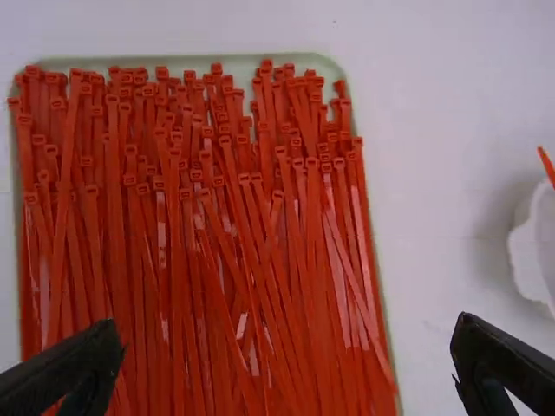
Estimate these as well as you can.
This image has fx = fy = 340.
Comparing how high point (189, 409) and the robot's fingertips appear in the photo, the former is lower.
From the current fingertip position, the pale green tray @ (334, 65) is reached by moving 43 mm right, 57 mm up and 254 mm forward.
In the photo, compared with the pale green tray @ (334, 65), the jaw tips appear lower.
